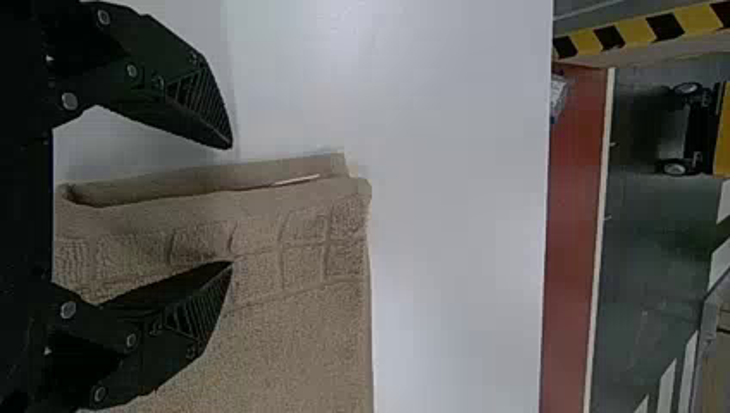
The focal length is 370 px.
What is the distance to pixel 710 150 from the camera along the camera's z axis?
2.94 meters

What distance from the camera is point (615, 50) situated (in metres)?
1.63

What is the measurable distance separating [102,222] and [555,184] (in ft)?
7.77

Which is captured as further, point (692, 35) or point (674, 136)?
point (674, 136)

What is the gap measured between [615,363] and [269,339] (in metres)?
3.88

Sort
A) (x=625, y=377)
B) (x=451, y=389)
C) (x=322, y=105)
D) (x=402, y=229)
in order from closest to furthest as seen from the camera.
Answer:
1. (x=322, y=105)
2. (x=402, y=229)
3. (x=451, y=389)
4. (x=625, y=377)

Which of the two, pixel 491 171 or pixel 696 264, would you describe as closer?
pixel 491 171

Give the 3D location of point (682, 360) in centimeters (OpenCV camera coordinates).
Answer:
(389.0, 190.9, 452.7)

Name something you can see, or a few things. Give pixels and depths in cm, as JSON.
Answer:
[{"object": "towel", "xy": [302, 248], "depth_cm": 23.7}]

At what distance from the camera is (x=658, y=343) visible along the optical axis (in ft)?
12.62

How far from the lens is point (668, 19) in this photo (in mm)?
1400

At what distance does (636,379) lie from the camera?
3541 millimetres

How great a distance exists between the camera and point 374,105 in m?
0.26

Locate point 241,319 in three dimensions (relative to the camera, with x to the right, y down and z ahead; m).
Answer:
(-0.073, 0.068, 0.222)

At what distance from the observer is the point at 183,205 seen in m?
0.19

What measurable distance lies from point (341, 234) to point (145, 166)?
0.12 m

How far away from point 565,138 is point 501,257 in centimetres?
214.6

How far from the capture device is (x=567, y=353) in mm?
2604
